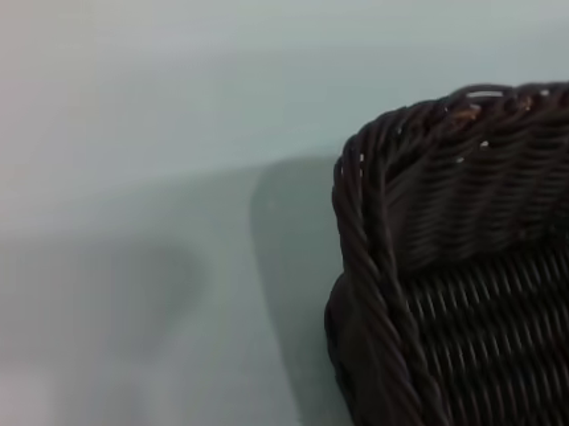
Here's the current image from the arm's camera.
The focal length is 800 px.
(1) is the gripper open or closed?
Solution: Can't tell, no gripper fingers are visible in this photo.
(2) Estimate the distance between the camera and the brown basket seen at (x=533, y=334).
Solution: 36.0 centimeters.
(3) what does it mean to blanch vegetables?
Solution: Boil briefly, then chill in ice water.
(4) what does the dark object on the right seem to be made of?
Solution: It looks like woven wicker or a similar plaited material.
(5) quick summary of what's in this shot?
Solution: A dark brown woven basket on the right, partly out of frame, against a plain pale surface with soft shadows.
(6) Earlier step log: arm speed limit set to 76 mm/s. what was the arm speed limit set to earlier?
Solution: It was set to 76 mm/s.
